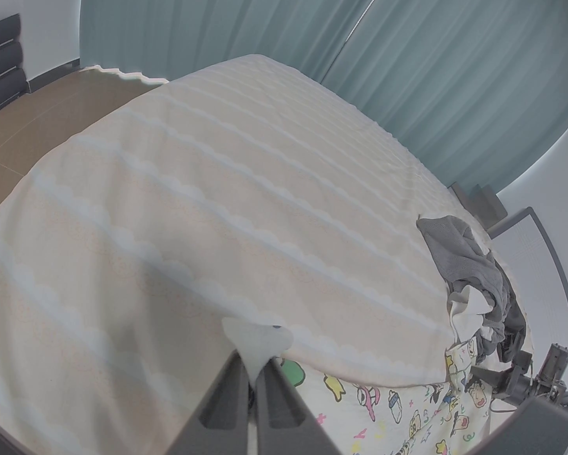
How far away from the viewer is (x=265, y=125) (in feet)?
1.147

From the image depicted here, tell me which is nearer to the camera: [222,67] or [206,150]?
[206,150]

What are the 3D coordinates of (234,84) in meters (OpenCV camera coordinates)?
(-0.105, -0.342, 0.421)

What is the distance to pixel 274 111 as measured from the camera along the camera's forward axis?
407 millimetres

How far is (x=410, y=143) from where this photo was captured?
1197mm

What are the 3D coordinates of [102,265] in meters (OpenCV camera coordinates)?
(-0.138, 0.028, 0.117)

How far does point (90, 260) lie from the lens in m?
0.114

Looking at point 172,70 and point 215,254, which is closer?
point 215,254

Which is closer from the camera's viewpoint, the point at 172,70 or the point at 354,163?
the point at 354,163

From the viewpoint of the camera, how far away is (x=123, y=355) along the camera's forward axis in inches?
3.72

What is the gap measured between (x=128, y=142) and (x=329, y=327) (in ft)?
1.002

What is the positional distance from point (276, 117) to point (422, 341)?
0.467 m

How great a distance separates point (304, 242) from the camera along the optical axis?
0.761 ft

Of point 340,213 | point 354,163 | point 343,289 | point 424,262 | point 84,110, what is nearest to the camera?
point 343,289

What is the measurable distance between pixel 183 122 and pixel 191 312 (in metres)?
0.260

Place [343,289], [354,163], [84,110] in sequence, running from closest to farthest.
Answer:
[343,289] → [354,163] → [84,110]

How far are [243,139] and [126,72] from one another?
66.10 inches

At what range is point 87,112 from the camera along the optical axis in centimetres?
71.8

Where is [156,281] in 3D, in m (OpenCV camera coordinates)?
(-0.097, 0.041, 0.135)

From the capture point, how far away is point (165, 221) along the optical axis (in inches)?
6.50

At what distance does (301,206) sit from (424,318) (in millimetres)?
263

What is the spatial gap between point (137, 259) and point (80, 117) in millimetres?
1245

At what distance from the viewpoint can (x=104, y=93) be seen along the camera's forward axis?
0.859 metres
